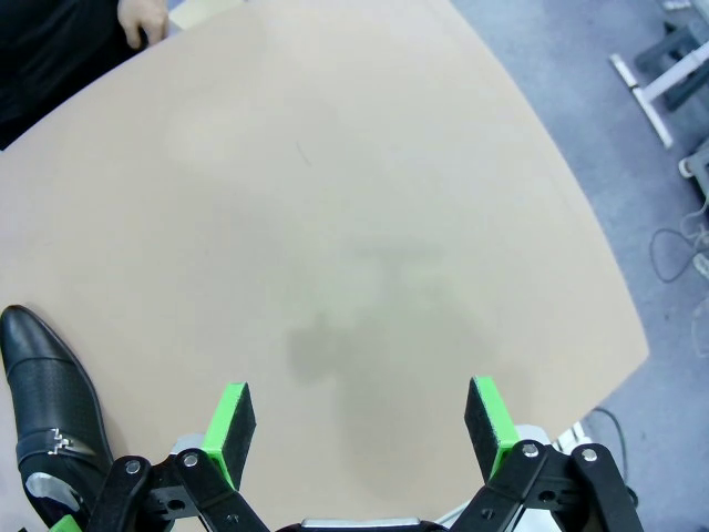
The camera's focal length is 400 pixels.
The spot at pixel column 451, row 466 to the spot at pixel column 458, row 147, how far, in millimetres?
314
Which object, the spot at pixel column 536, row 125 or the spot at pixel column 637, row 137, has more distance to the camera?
spot at pixel column 637, row 137
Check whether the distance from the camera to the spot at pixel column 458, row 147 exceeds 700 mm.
nope
